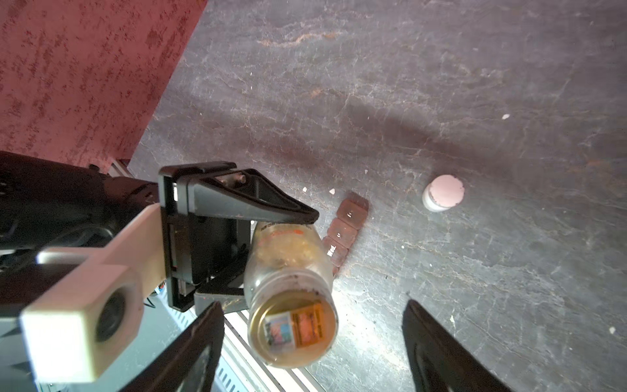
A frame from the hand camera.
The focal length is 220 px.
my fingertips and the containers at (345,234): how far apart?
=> 8.8 inches
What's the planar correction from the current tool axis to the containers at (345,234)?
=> right: 2.1 inches and down: 4.1 inches
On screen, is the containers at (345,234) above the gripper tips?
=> yes
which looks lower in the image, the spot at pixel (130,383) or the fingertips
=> the spot at pixel (130,383)
